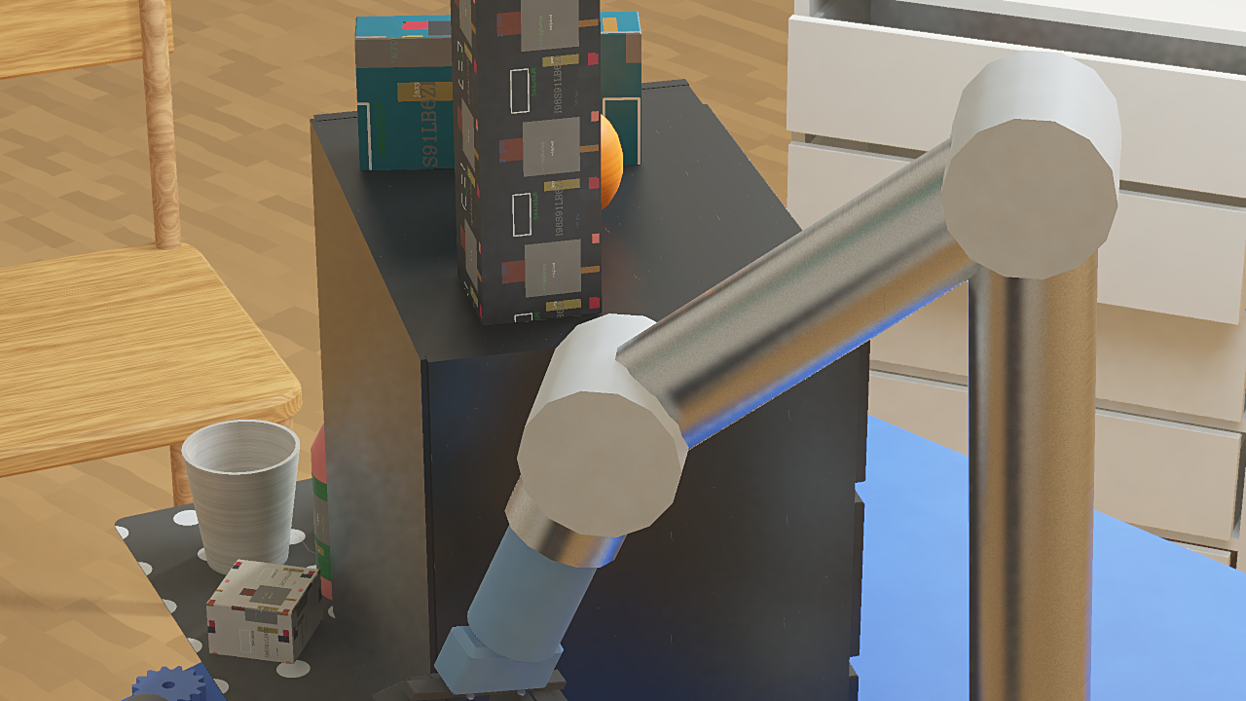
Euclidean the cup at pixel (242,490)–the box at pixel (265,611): 0.11 metres
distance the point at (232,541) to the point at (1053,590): 0.81 metres
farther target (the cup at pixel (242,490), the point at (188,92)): The point at (188,92)
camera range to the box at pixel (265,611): 2.21 metres
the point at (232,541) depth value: 2.31 metres
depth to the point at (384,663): 2.07 metres
